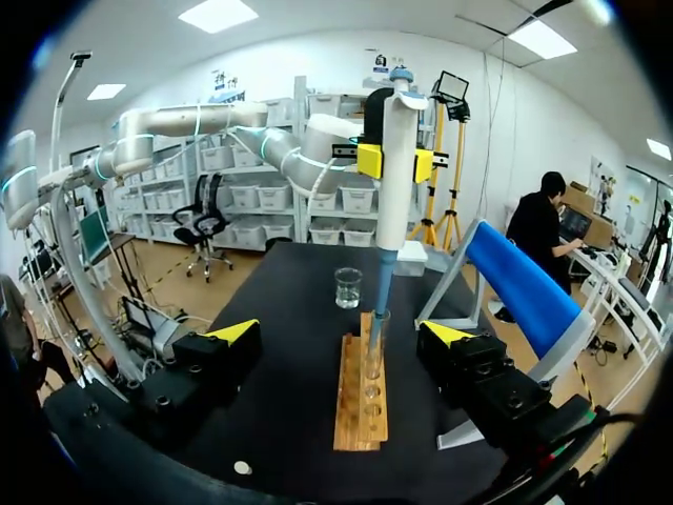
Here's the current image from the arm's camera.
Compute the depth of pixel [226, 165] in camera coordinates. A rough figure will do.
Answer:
approximately 1.9 m
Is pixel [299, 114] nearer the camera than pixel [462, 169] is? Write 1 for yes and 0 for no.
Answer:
1
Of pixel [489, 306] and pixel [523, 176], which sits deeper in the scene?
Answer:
pixel [523, 176]
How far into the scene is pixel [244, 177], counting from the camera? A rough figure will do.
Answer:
approximately 2.4 m
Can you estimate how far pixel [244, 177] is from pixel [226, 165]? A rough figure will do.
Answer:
approximately 0.4 m
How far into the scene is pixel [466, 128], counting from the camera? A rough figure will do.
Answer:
approximately 1.9 m
